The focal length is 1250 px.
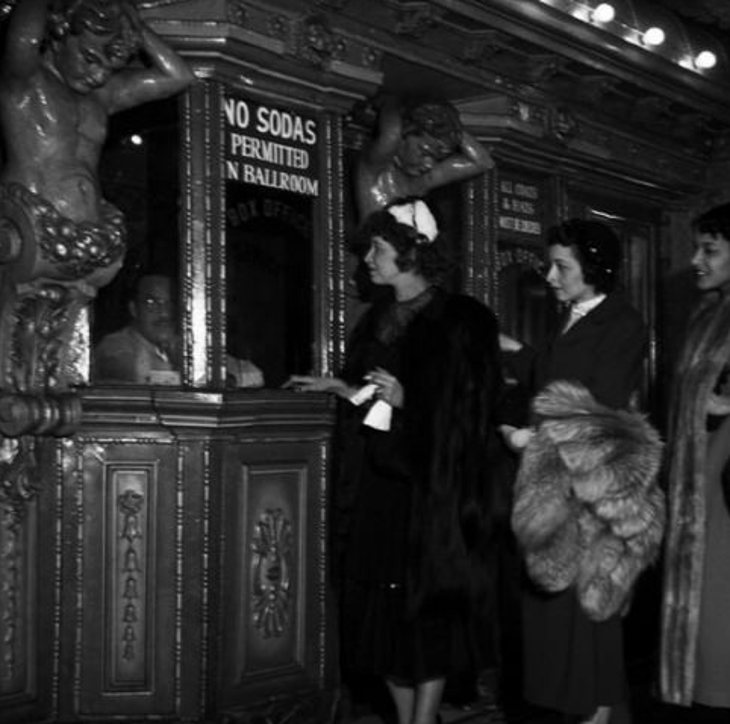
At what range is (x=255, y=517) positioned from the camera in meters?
4.47

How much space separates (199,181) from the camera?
4.35 meters

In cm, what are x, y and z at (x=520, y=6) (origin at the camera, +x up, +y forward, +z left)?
(148, 520, -65)

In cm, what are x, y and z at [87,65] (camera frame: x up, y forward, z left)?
(98, 412, 92)

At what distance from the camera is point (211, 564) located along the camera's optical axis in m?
4.30

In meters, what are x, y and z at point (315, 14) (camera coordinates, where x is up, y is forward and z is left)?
(1.29, 4.64, 0.18)

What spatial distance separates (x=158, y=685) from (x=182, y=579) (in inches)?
14.5

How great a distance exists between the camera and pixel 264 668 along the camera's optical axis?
4488 millimetres

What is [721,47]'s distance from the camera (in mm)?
6828

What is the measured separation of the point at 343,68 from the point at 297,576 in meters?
1.93

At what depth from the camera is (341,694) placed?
188 inches

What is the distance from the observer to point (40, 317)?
13.4 ft

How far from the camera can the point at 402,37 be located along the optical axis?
5065mm

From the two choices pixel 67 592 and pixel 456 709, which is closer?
pixel 67 592

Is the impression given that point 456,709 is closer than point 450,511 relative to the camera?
No

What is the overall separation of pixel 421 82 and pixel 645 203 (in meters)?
2.34

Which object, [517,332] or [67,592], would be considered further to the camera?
[517,332]

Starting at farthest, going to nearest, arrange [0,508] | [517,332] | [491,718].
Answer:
[517,332]
[491,718]
[0,508]

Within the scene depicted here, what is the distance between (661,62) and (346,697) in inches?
138

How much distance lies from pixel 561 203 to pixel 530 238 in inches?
13.9

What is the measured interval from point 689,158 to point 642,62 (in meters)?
1.42

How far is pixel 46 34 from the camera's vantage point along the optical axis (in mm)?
4094

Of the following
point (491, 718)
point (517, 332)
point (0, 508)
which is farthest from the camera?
point (517, 332)
